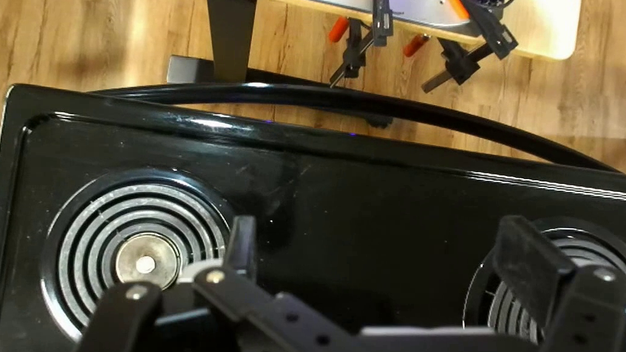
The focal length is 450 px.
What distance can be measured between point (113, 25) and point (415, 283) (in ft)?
3.809

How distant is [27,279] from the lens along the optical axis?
387 mm

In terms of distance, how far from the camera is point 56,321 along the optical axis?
38.8 cm

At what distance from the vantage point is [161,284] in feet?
1.315

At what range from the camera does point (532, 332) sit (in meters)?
0.483

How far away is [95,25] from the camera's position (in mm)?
1241

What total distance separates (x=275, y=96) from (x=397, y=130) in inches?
32.79

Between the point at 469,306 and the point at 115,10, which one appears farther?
the point at 115,10

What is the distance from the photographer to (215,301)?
0.105 meters

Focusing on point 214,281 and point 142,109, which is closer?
point 214,281

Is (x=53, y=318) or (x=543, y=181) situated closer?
(x=53, y=318)

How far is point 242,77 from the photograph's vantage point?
1075 millimetres

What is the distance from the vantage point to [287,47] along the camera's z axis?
4.332 feet

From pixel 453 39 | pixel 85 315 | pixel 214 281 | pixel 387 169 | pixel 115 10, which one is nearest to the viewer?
pixel 214 281

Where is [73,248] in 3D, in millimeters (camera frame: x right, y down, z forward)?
(-214, 65, 389)

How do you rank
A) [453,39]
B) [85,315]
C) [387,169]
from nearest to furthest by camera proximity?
[85,315]
[387,169]
[453,39]

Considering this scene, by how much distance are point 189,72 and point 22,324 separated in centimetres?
95.4

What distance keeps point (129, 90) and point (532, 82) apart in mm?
1383

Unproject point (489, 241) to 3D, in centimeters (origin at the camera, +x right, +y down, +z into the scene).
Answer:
(19.0, 7.1, 48.6)

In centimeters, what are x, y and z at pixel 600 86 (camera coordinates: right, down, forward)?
(96.6, -30.0, 155.2)

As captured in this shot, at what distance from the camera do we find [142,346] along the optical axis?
90 mm

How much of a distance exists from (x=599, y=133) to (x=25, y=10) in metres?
1.805
